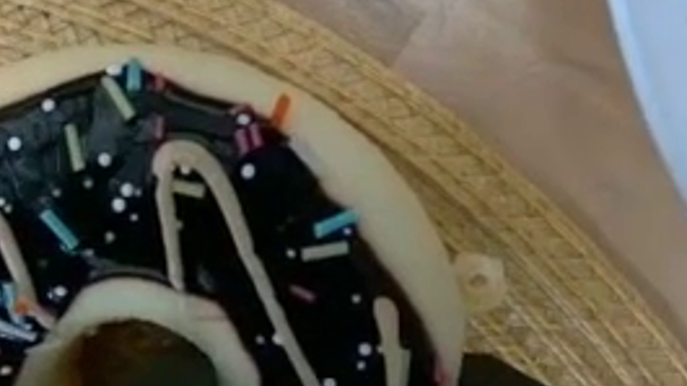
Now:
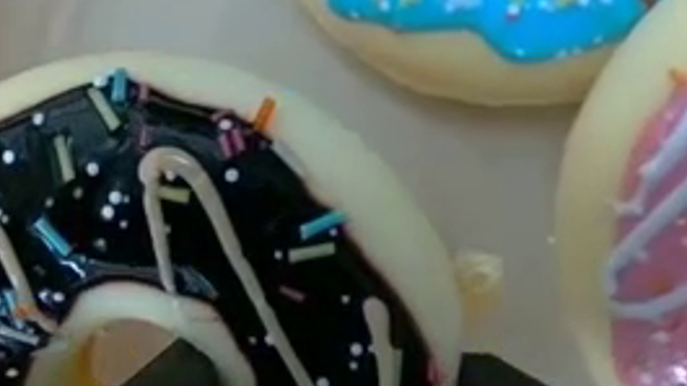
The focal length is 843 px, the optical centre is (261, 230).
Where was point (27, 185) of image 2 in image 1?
moved
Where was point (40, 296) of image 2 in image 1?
moved
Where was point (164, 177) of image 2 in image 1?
moved
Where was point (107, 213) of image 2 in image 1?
moved
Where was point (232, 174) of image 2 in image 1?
moved
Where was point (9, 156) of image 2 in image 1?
moved
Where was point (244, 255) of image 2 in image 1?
moved
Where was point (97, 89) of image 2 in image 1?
moved
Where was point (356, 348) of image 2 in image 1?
moved
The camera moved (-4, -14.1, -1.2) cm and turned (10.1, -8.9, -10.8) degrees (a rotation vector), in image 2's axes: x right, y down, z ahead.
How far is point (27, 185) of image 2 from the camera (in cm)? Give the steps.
Match in image 1: it moved, so can't triangulate
Estimated depth ≈ 10.0 cm
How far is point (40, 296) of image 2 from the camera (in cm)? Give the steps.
Match in image 1: it moved, so can't triangulate
Estimated depth ≈ 10.2 cm
